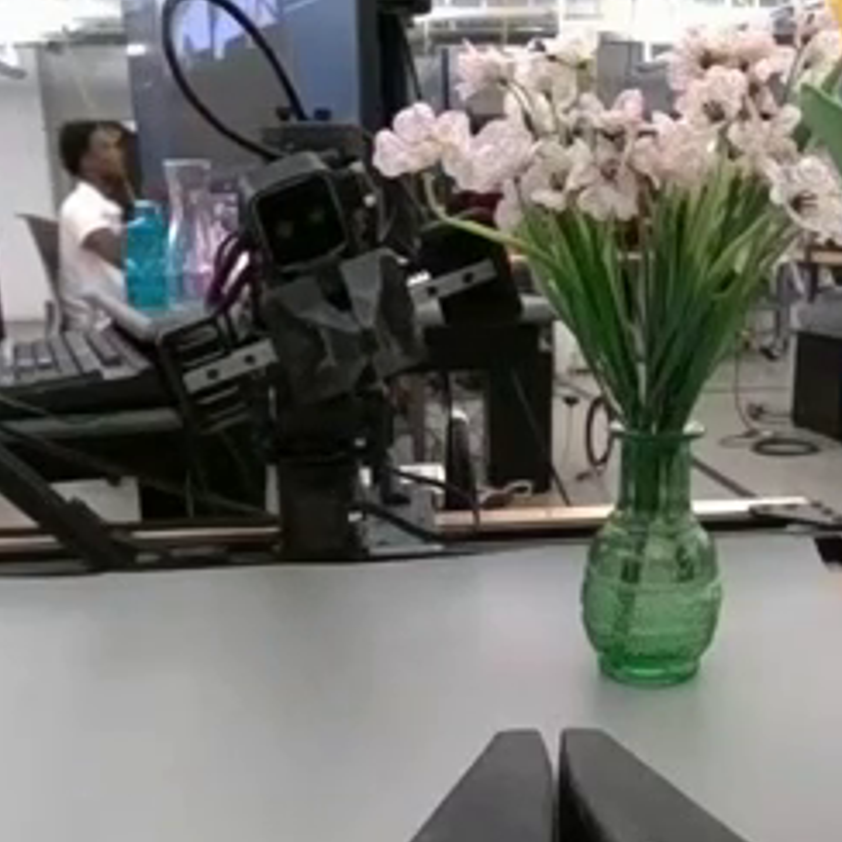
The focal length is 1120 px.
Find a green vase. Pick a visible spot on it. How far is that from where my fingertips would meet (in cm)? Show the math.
Where the fingertips would meet: pixel (554, 780), depth ~ 10.9 cm
Green vase: pixel (650, 567), depth ~ 57.0 cm
Ahead = object depth - fingertip depth = 57.0 - 10.9 = 46.1 cm
Right of the fingertips ~ 9.4 cm
Down from the fingertips ~ -3.0 cm
Straight-line distance = sqrt(ahead**2 + right**2 + down**2) = sqrt(46.1**2 + 9.4**2 + (-3.0)**2) = 47.1 cm
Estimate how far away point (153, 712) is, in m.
0.565
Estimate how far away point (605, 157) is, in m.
0.489
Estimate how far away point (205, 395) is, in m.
0.584
